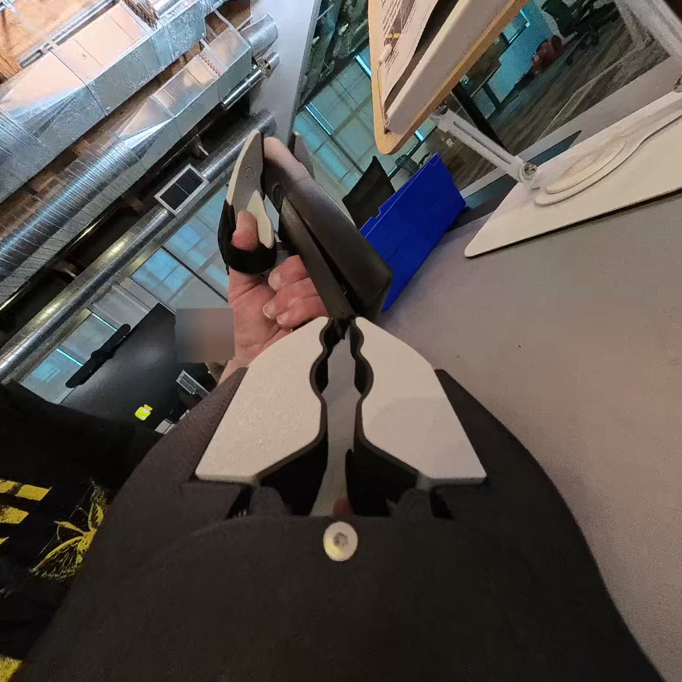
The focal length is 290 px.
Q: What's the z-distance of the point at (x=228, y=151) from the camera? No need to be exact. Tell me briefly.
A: The depth is 4.2 m.
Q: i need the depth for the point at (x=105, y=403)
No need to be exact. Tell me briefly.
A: 3.4 m or so.
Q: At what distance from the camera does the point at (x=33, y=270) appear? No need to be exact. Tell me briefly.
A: About 2.8 m.
